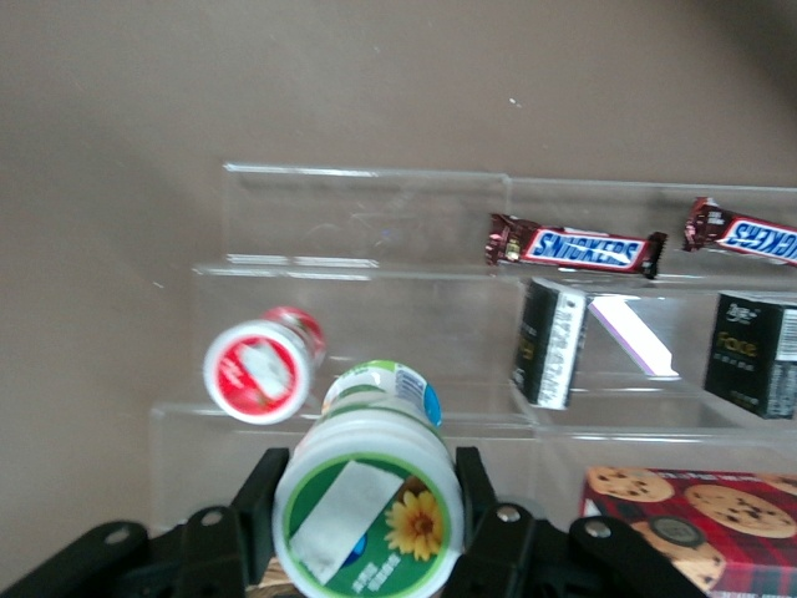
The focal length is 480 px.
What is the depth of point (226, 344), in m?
0.257
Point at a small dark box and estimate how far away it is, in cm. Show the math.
Position in the image: (751, 370)
Endpoints: (749, 410), (755, 295)
Size in the image = √((755 - 749)² + (410 - 295)²) = 115 px
True size ≈ 7.6 cm
Distance = focal length · true size / size in the image = 480 · 7.6 / 115 = 31.7 cm
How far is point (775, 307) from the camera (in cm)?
29.7
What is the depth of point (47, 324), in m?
0.422
